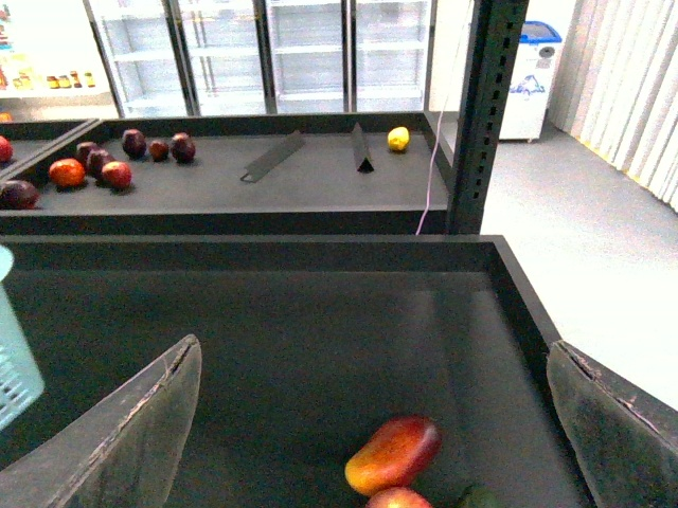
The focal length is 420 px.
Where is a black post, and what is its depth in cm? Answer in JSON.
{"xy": [481, 106], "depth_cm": 67.3}
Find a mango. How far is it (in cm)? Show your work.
Location: (393, 454)
Edges: (373, 435), (415, 477)
Apparent span = sqrt((415 - 373)^2 + (477 - 435)^2) = 59 px
Real span: about 6.3 cm
Depth = focal length * real span / apparent span = 420 * 6.3 / 59 = 44.8 cm
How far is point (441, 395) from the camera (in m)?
0.579
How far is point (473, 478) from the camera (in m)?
0.468
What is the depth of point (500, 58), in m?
0.631
